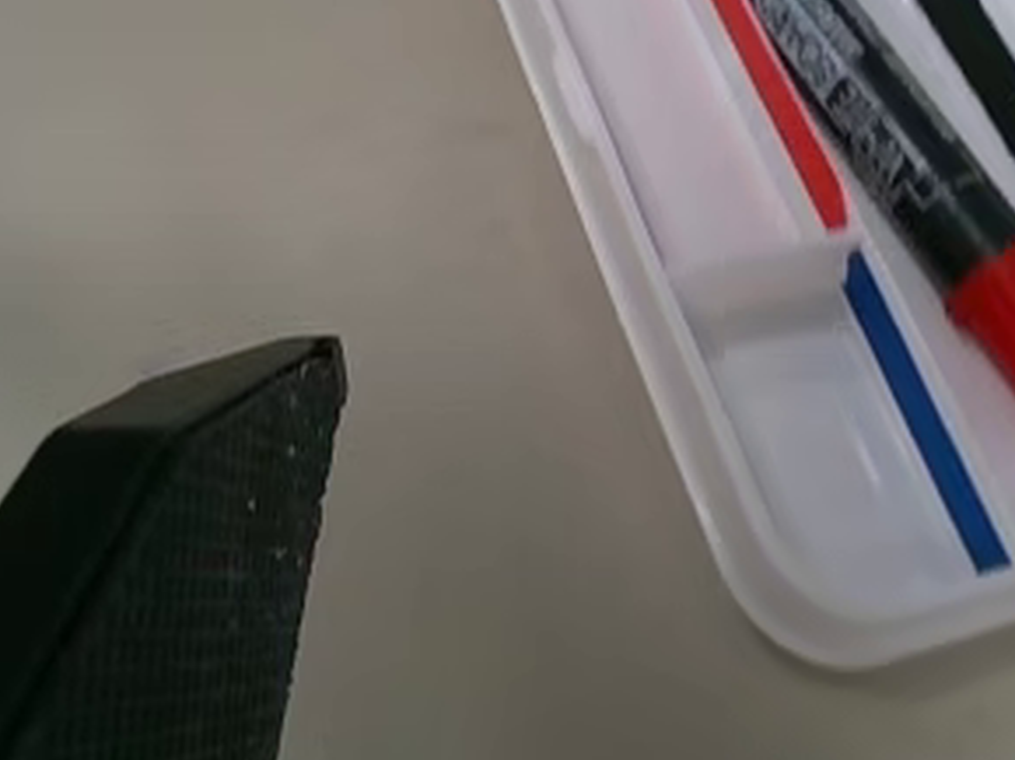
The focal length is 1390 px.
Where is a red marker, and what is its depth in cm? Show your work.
Pixel: (1009, 295)
Edges: (874, 199), (954, 137)
Apparent size = √((954 − 874)² + (199 − 137)²) = 101 px
True size ≈ 1.9 cm
Depth = focal length × true size ÷ apparent size = 1390 × 1.9 ÷ 101 = 26.1 cm
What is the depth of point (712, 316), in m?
0.243
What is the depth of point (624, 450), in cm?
22.2
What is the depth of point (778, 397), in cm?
23.4
